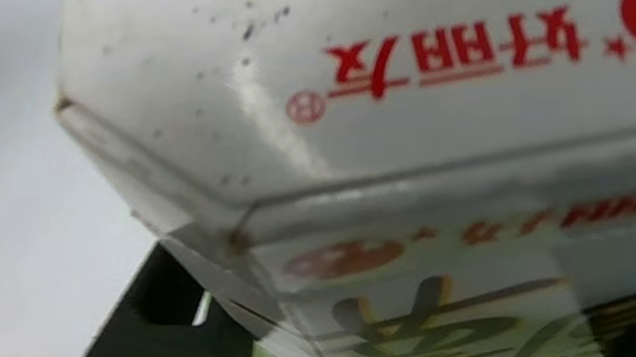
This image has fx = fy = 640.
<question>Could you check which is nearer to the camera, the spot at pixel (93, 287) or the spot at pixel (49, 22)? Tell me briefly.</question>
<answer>Closer: the spot at pixel (93, 287)</answer>
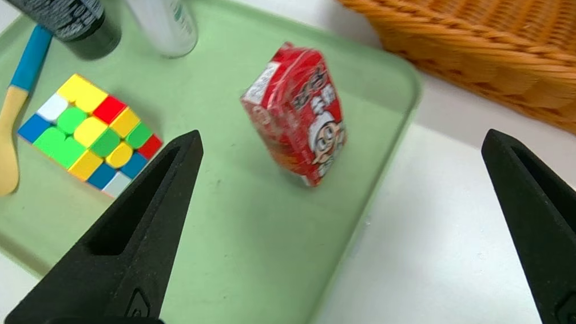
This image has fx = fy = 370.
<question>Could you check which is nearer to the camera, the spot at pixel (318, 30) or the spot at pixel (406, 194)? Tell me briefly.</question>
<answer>Closer: the spot at pixel (406, 194)</answer>
